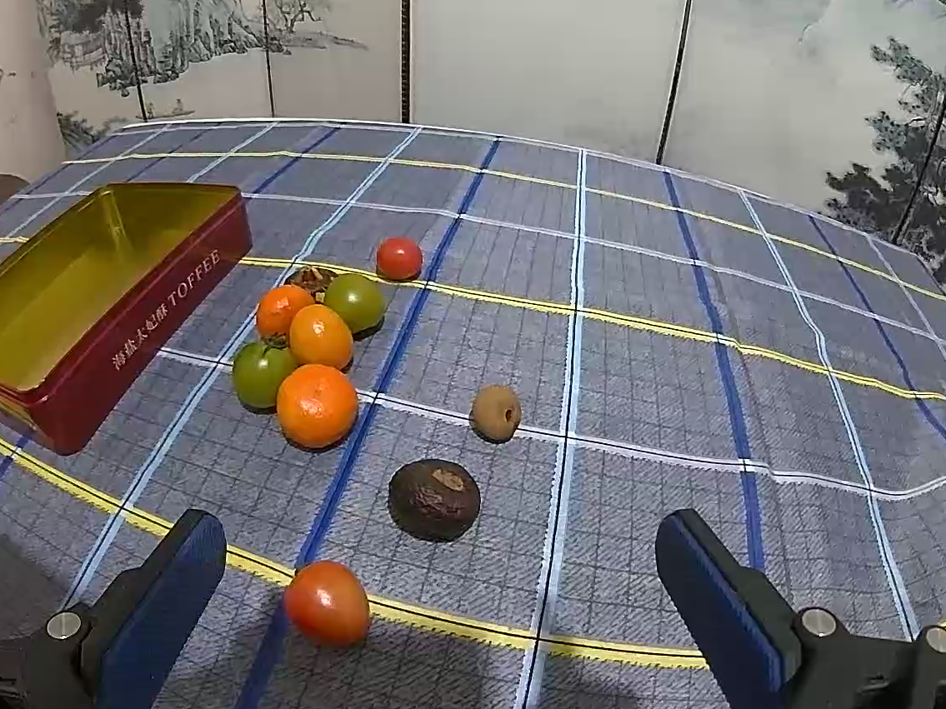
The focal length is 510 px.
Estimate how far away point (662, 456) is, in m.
0.252
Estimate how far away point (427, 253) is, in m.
0.383
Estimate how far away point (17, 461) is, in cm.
22.7
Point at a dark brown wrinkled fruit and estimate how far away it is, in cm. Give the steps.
Location: (432, 496)
Opposite edges: (388, 500), (480, 500)
Size in the image = 480 − 388 = 92 px
True size ≈ 3.8 cm
Depth = focal length × true size / size in the image = 510 × 3.8 / 92 = 21.1 cm
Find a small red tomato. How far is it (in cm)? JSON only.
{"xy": [325, 601], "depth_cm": 16.9}
